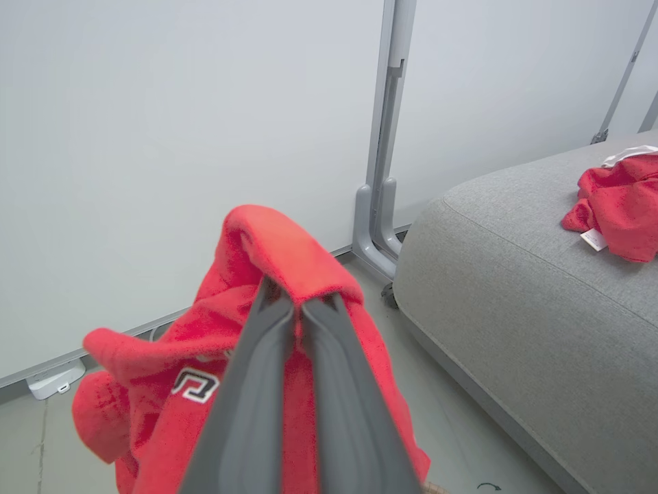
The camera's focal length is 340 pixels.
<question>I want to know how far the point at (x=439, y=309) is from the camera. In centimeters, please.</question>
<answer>The camera is 54.9 cm from the point at (x=439, y=309).</answer>
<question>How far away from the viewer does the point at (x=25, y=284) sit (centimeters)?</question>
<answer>Its depth is about 48.2 cm.</answer>
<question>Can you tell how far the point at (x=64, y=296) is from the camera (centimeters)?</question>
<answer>That's 52.5 cm.</answer>
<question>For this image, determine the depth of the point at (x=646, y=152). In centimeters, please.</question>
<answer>I'd estimate 40.1 cm.</answer>
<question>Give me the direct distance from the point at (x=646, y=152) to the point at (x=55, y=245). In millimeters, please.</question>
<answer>Best guess: 808 mm.</answer>
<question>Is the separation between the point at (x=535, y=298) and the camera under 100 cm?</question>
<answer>yes</answer>
